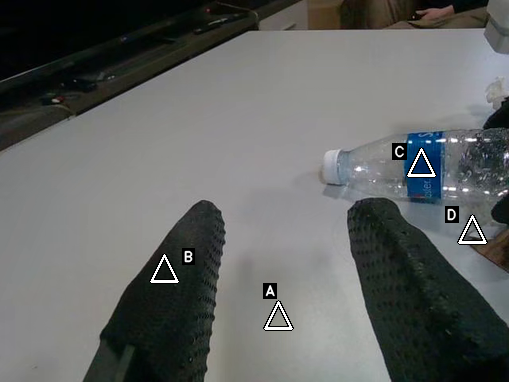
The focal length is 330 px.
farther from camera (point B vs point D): point D
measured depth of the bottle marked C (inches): 9.4
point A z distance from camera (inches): 8.4
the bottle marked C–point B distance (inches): 8.8
